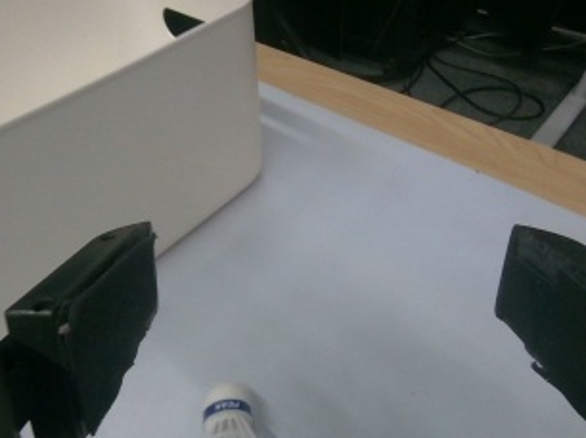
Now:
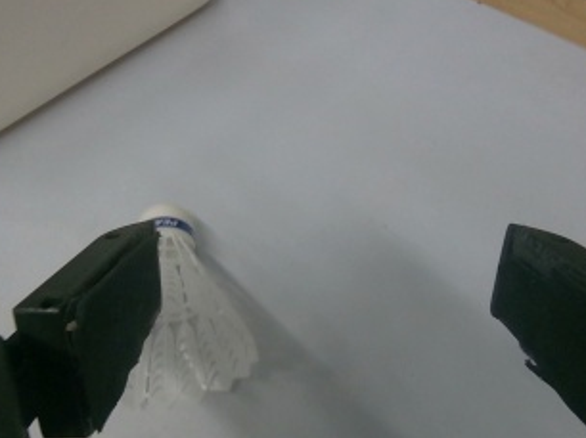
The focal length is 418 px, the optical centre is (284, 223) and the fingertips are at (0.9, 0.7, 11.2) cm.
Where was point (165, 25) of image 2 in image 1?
[217, 209]
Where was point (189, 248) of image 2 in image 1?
[247, 424]
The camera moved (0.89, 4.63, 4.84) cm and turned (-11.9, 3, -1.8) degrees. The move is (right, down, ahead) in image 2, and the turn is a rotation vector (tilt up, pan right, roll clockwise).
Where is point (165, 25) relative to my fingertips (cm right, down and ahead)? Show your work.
In image 1: (217, 209)
Lens distortion: small
Corrected for the turn = (217, 209) rotated by (11.9, -3, 1.8) degrees = (194, 117)
Shift in y = 117 - 25 = 92 px
Pixels from centre = 117 - 223 = -106 px
Depth = (focal length * move down - pixels from centre * move ahead) / shift = (418 * 4.63 - (-106) * 4.84) / 92 = (1935.34 - (-513.04)) / 92 = 2448.38 / 92 = 26.6 cm
Right of the camera = (x - centre x) * depth / focal length = (165 - 284) * 26.6 / 418 = -7.6 cm
Down from the camera = (y - centre y) * depth / focal length = (25 - 223) * 26.6 / 418 = -12.6 cm
From the fingertips = (right, down, depth) - fingertips = (-7.6, -12.6, 26.6) - (0.9, 0.7, 11.2) = (-8.5, -13.3, 15.4) cm
Would the fingertips close on that exact spot? no
